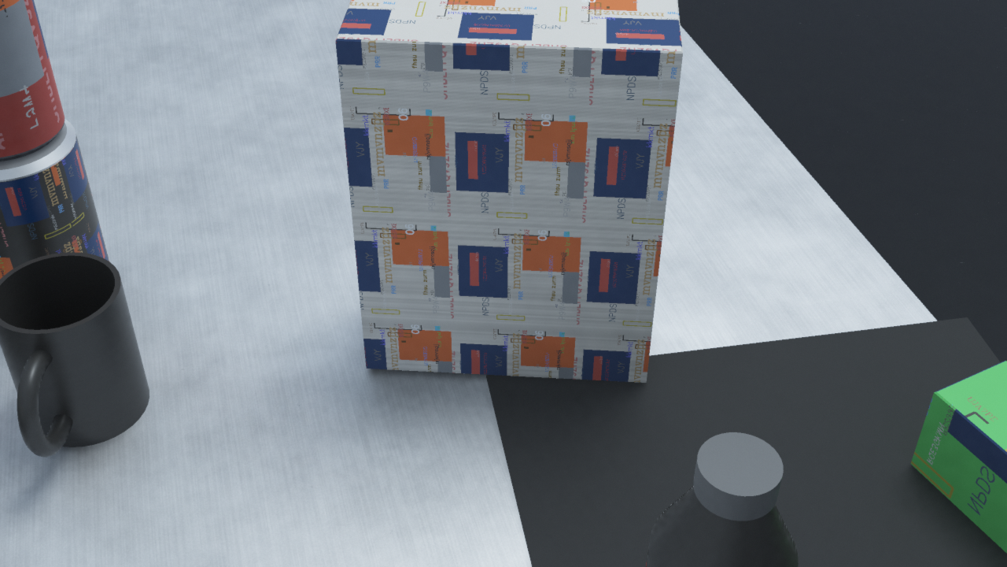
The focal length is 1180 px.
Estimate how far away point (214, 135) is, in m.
0.879
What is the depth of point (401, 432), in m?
0.645
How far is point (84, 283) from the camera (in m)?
0.645
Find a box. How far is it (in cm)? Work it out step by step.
Pixel: (509, 181)
Endpoints: (349, 191), (667, 191)
Apparent span = 667 - 349 = 318 px
Actual span ~ 16.1 cm
Distance = focal length * actual span / apparent span = 1180 * 16.1 / 318 = 59.7 cm
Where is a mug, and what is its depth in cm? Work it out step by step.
Pixel: (74, 357)
Endpoints: (45, 256), (93, 444)
Apparent span = sqrt((93 - 45)**2 + (444 - 256)**2) = 194 px
Actual span ~ 10.4 cm
Distance = focal length * actual span / apparent span = 1180 * 10.4 / 194 = 63.3 cm
